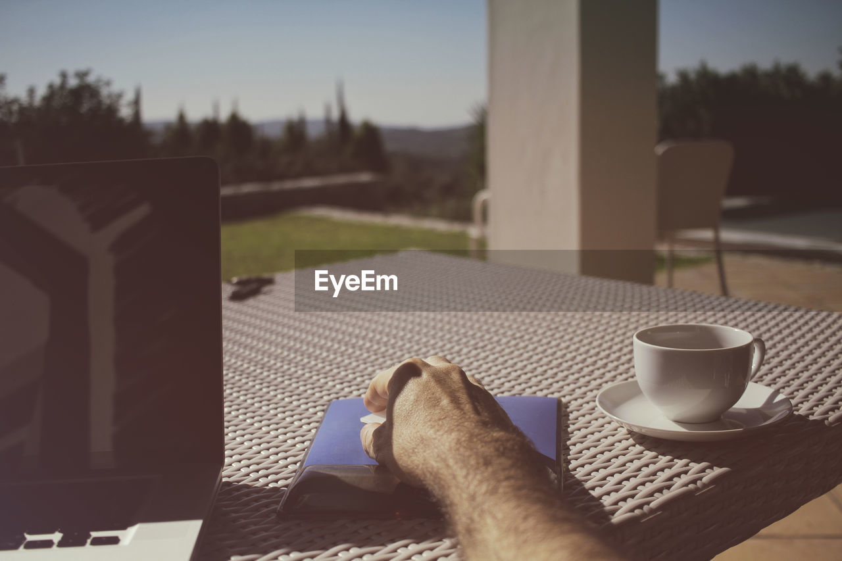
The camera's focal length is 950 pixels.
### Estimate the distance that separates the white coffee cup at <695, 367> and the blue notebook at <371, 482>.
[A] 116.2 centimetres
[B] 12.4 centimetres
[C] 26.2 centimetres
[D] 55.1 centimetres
C

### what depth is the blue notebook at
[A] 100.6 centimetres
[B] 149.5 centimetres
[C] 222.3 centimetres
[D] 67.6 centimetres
D

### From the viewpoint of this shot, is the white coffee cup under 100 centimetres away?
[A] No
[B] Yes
B

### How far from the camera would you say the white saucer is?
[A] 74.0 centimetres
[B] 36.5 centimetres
A

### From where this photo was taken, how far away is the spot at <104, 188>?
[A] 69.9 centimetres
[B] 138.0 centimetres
A

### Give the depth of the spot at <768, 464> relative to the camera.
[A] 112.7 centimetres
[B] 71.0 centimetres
B

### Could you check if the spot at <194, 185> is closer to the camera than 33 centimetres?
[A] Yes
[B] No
B

